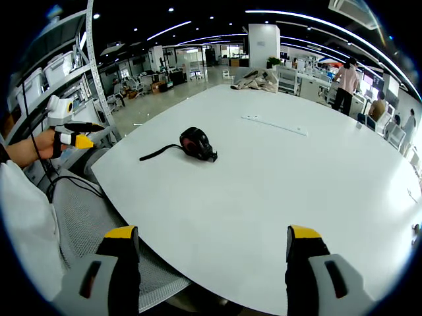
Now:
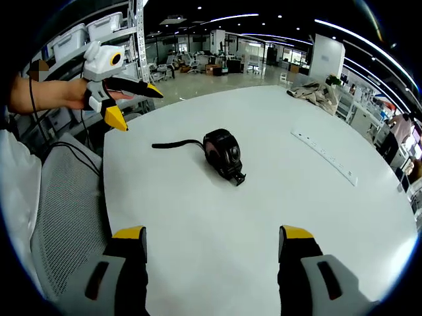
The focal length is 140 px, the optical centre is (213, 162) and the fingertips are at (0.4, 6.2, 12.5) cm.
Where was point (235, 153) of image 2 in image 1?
[205, 139]
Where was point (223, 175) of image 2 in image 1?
[202, 158]
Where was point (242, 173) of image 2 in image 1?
[214, 152]
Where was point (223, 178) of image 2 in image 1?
[202, 160]
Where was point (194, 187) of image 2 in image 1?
[182, 176]
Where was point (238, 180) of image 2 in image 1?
[213, 157]
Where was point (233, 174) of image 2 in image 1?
[208, 154]
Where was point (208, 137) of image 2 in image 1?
[183, 135]
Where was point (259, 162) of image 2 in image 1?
[223, 143]
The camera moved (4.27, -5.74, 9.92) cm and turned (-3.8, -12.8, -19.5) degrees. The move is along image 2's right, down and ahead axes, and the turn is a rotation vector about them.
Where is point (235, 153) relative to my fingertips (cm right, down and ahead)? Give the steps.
In image 1: (205, 139)
Lens distortion: small
Without the rotation = (205, 139) rotated by (3.8, 12.8, 19.5) degrees = (246, 133)
Parallax in y = 133 - 153 = -20 px
Pixels from centre = 133 - 162 = -29 px
Depth = (focal length * move down - pixels from centre * move ahead) / parallax = (140 * (-5.74) - (-29) * 9.92) / (-20) = (-803.6 - (-287.68)) / (-20) = -515.92 / (-20) = 25.8 cm
Right of the camera ≈ 4.2 cm
Down from the camera ≈ -1.8 cm
Offset = (right, down, depth) - fingertips = (4.2, -1.8, 25.8) - (0.4, 6.2, 12.5) = (3.8, -8.0, 13.3) cm
Is that point where the fingertips would close? no
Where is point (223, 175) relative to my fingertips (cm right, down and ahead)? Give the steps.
In image 1: (202, 158)
Lens distortion: small
Without the rotation = (202, 158) rotated by (3.8, 12.8, 19.5) degrees = (236, 151)
Parallax in y = 151 - 175 = -24 px
Pixels from centre = 151 - 162 = -11 px
Depth = (focal length * move down - pixels from centre * move ahead) / parallax = (140 * (-5.74) - (-11) * 9.92) / (-24) = (-803.6 - (-109.12)) / (-24) = -694.48 / (-24) = 28.9 cm
Right of the camera ≈ 2.2 cm
Down from the camera ≈ 2.6 cm
Offset = (right, down, depth) - fingertips = (2.2, 2.6, 28.9) - (0.4, 6.2, 12.5) = (1.8, -3.6, 16.4) cm
Is that point where the fingertips would close? no
